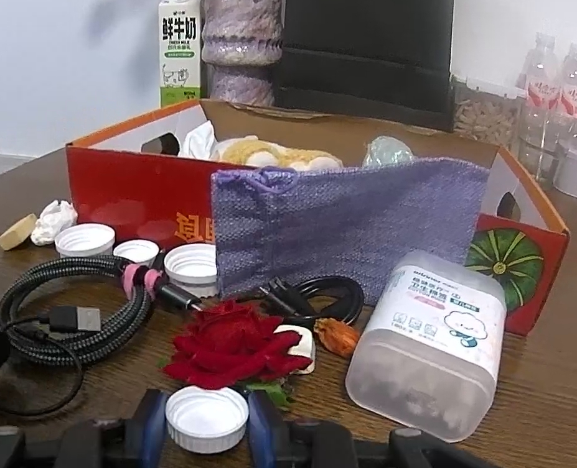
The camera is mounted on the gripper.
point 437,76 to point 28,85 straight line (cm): 92.6
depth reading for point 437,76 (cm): 61.9
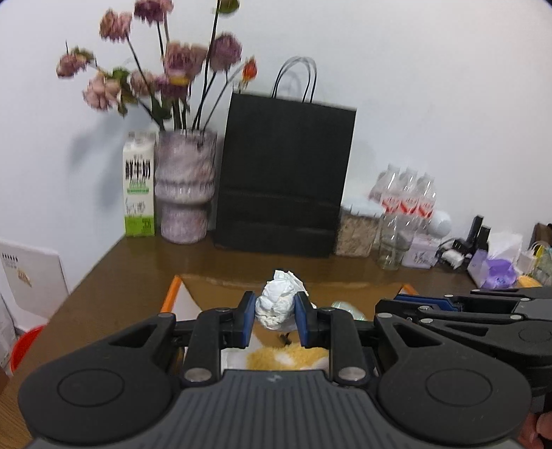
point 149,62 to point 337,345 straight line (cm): 69.5
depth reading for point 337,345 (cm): 7.3
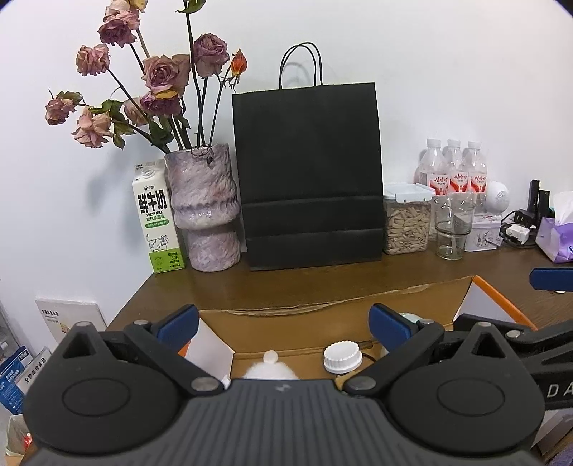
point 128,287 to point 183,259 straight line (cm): 28.9
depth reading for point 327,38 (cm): 44.6
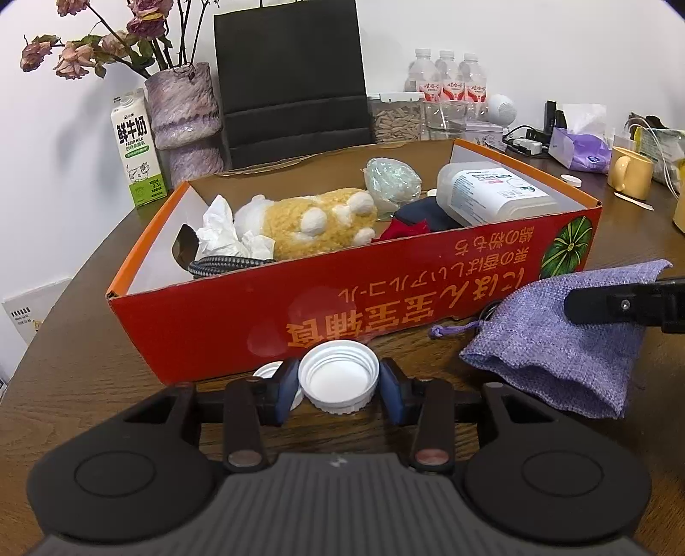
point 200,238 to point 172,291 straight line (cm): 8.7
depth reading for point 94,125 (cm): 49.1
